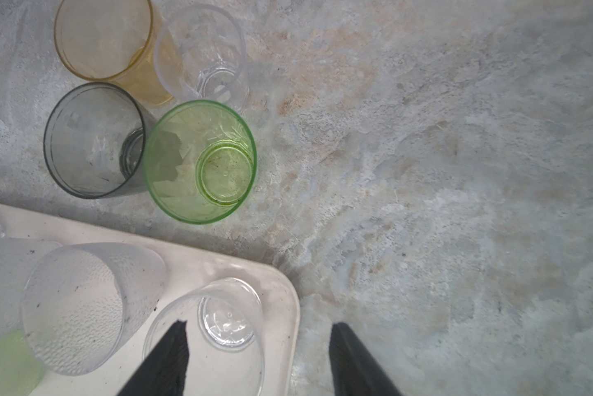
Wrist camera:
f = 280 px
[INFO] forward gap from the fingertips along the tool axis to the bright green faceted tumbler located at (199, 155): 17.2 cm
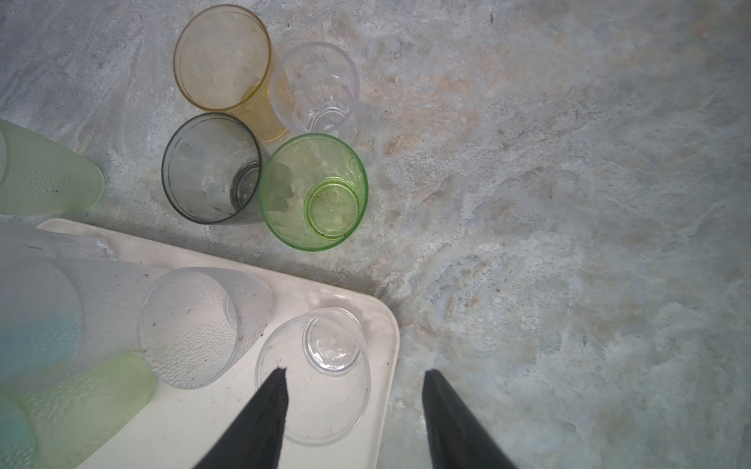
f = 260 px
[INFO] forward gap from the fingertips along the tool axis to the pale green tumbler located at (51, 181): 16.2 cm
